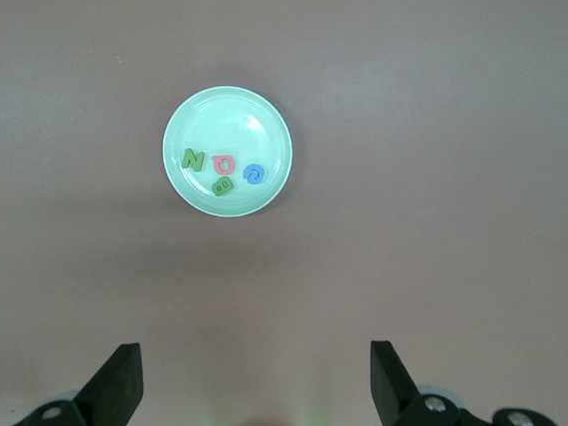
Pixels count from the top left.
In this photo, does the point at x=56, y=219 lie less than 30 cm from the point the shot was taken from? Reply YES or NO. NO
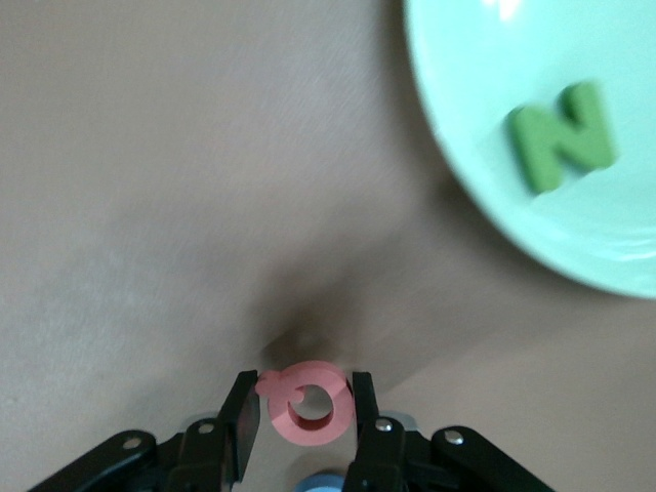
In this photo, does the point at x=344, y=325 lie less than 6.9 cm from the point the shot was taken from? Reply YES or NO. NO
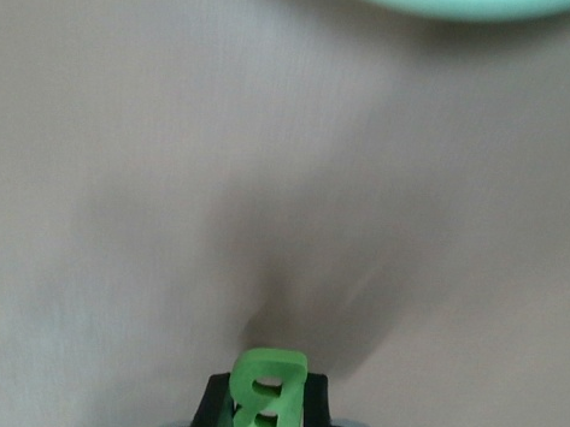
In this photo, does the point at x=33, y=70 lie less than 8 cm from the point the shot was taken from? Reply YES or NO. NO
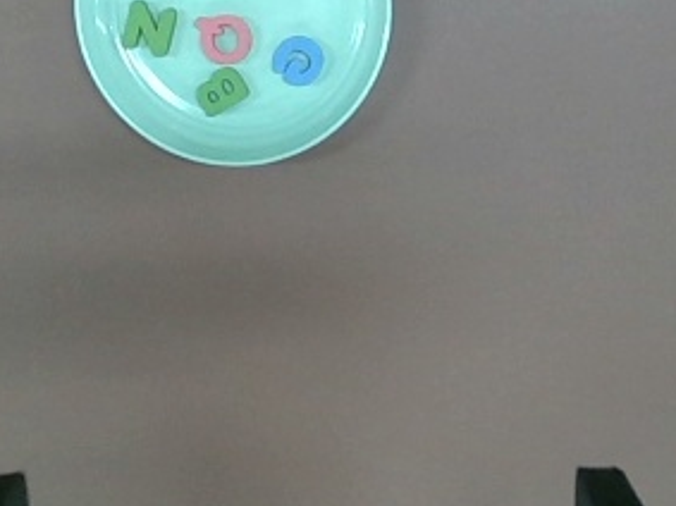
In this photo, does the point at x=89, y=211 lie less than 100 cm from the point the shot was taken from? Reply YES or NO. YES
